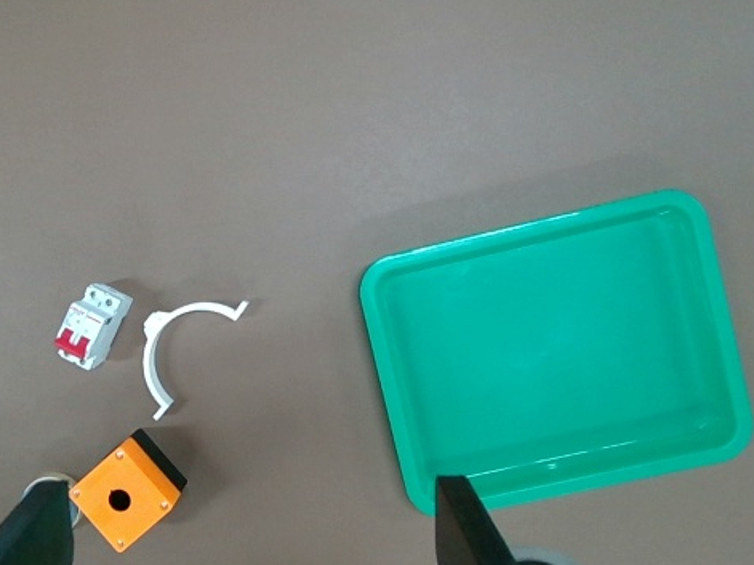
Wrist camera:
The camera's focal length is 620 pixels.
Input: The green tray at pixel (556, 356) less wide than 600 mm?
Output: Yep
